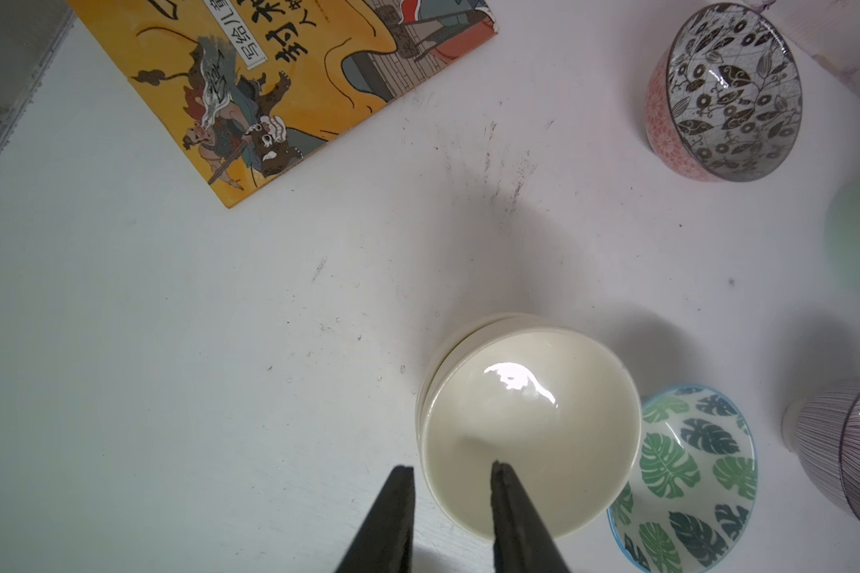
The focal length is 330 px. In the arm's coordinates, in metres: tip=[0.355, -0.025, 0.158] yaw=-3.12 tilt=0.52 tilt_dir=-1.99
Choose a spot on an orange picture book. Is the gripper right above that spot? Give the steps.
Orange picture book: pixel (257, 77)
Spot straight below the gripper: (406, 366)
Gap right in the picture ≈ -0.094 m
Gap up in the picture ≈ 0.180 m
Picture right, in the arm's axes = (cos(yaw), sin(yaw)) = (cos(-3.12), sin(-3.12)) = (-1.000, -0.022)
Picture up, in the arm's axes = (-sin(yaw), cos(yaw)) = (0.022, -1.000)
Move = gap right × picture right + gap up × picture up = -0.094 × (-1.000, -0.022) + 0.180 × (0.022, -1.000) = (0.098, -0.178) m
New position = tip + move = (0.355, -0.025) + (0.098, -0.178) = (0.453, -0.203) m
Distance to move = √(0.098² + (-0.178)²) = 0.203 m
Lined up (within 0.02 m)? 0.203 ≥ 0.02, so no
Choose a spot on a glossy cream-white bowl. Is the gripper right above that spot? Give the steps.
Glossy cream-white bowl: pixel (530, 398)
Spot straight below the gripper: (406, 366)
Gap right in the picture ≈ 0.077 m
Gap up in the picture ≈ -0.015 m
Picture right, in the arm's axes = (cos(yaw), sin(yaw)) = (cos(-3.12), sin(-3.12)) = (-1.000, -0.022)
Picture up, in the arm's axes = (-sin(yaw), cos(yaw)) = (0.022, -1.000)
Move = gap right × picture right + gap up × picture up = 0.077 × (-1.000, -0.022) + (-0.015) × (0.022, -1.000) = (-0.077, 0.013) m
New position = tip + move = (0.355, -0.025) + (-0.077, 0.013) = (0.278, -0.012) m
Distance to move = √((-0.077)² + 0.013²) = 0.078 m
Lined up (within 0.02 m)? 0.078 ≥ 0.02, so no
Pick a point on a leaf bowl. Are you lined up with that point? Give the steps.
Leaf bowl: pixel (679, 513)
Spot straight below the gripper: (406, 366)
Gap right in the picture ≈ 0.203 m
Gap up in the picture ≈ -0.108 m
Picture right, in the arm's axes = (cos(yaw), sin(yaw)) = (cos(-3.12), sin(-3.12)) = (-1.000, -0.022)
Picture up, in the arm's axes = (-sin(yaw), cos(yaw)) = (0.022, -1.000)
Move = gap right × picture right + gap up × picture up = 0.203 × (-1.000, -0.022) + (-0.108) × (0.022, -1.000) = (-0.205, 0.104) m
New position = tip + move = (0.355, -0.025) + (-0.205, 0.104) = (0.150, 0.079) m
Distance to move = √((-0.205)² + 0.104²) = 0.230 m
Lined up (within 0.02 m)? 0.230 ≥ 0.02, so no
